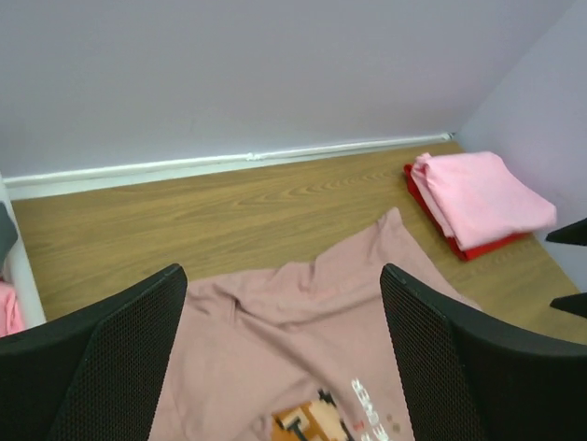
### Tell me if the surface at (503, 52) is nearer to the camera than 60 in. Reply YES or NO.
YES

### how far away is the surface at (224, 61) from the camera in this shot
17.9 in

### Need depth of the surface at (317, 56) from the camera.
20.1 in

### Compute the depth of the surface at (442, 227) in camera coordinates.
25.1 in

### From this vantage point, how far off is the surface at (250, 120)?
22.1 in

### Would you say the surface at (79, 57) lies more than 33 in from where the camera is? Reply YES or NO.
NO

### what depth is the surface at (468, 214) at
25.3 in

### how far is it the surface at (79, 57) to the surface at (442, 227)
22.7 in

